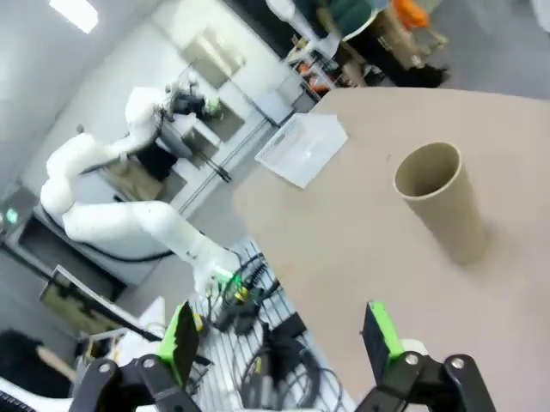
Prompt: Are the camera and the spot at pixel (235,97) less than 200 centimetres apart?
Response: no

Prompt: Which one is more distant from the lens: the spot at pixel (104,319) or the spot at pixel (510,381)?
Response: the spot at pixel (104,319)

Prompt: Estimate the distance from the camera to the spot at pixel (199,215). No need to be exact.
Response: 411 centimetres

Prompt: Need depth of the spot at pixel (436,51) from the camera. No need to be exact.
Response: 239 centimetres

Prompt: In terms of distance from the camera, does the spot at pixel (421,264) exceed the spot at pixel (464,84)?
Response: no

Prompt: Report the point-to-point distance between the spot at pixel (510,381) and the spot at pixel (199,215). No need to be exact.
Response: 409 centimetres

